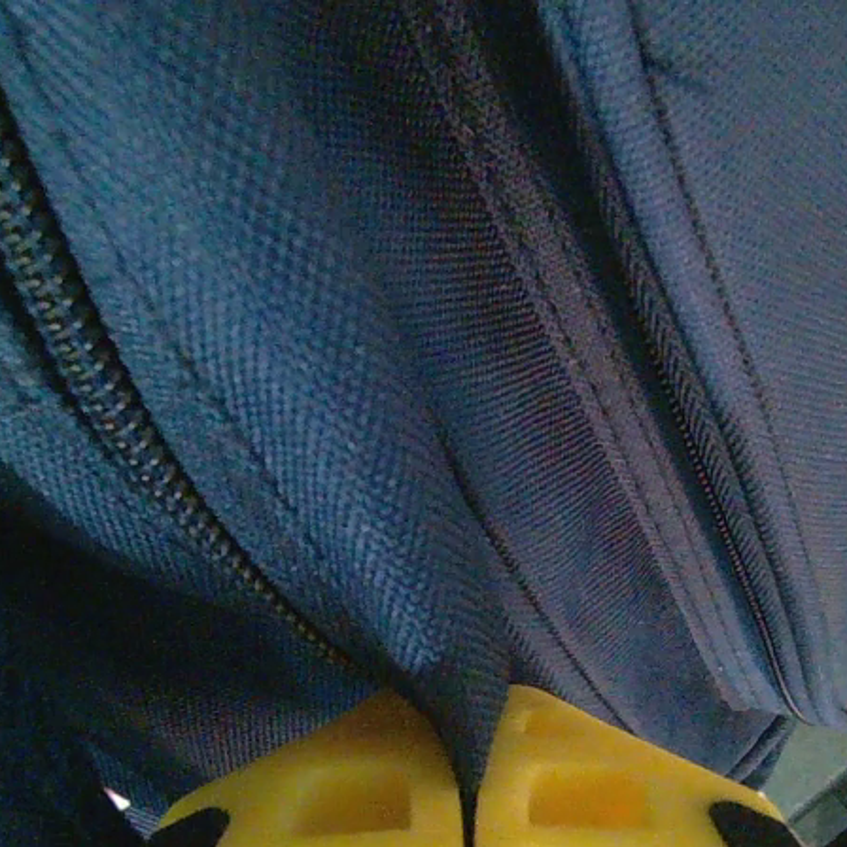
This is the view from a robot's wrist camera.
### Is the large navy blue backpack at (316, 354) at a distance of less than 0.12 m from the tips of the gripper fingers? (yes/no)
Yes.

